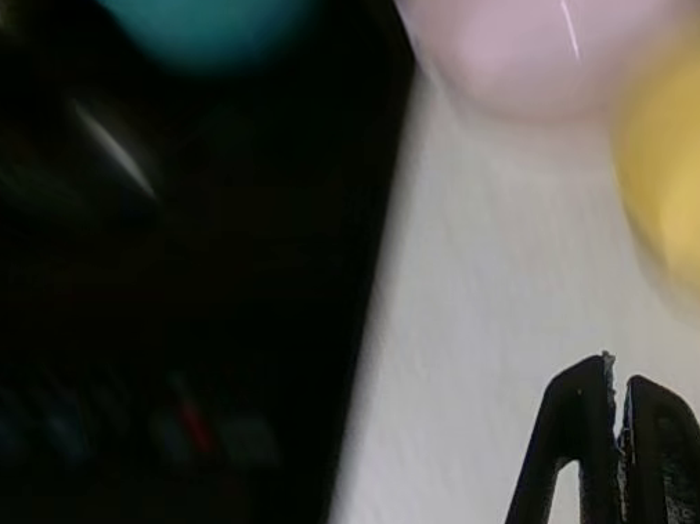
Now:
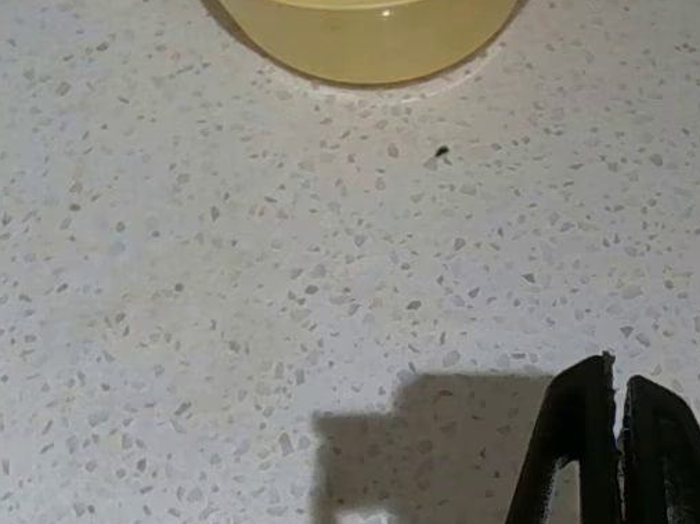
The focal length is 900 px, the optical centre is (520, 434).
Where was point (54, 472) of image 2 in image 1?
out of view
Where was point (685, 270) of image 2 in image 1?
out of view
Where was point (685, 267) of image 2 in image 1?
out of view
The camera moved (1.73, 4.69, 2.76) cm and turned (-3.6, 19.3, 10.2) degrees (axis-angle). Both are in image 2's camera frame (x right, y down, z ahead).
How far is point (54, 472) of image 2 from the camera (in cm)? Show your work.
Same point in image 1: out of view, so can't triangulate
Depth: about 24.4 cm
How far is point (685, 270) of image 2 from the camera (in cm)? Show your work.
Same point in image 1: out of view, so can't triangulate
Depth: about 26.7 cm
